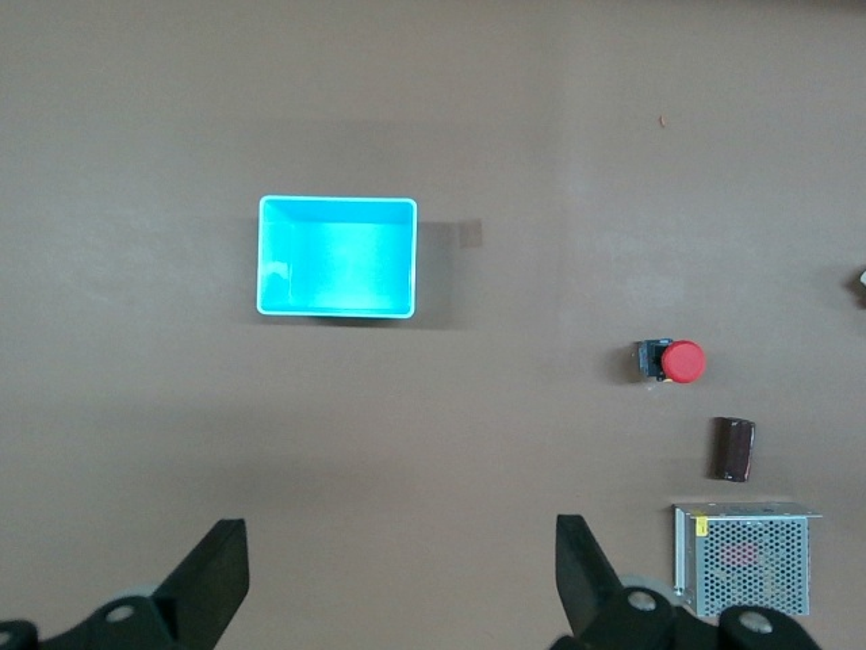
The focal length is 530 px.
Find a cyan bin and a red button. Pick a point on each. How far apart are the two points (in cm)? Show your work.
Cyan bin: pixel (337, 202), depth ≈ 49.8 cm
Red button: pixel (671, 362), depth ≈ 47.2 cm
Gap in the image plane ≈ 34.1 cm
Depth gap = 49.8 - 47.2 = 2.6 cm
Distance = sqrt(gap in the image plane^2 + depth gap^2) = sqrt(34.1^2 + 2.6^2) = 34.2 cm
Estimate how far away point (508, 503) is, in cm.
55.3
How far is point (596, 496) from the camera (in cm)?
55.2
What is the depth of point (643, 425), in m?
0.549
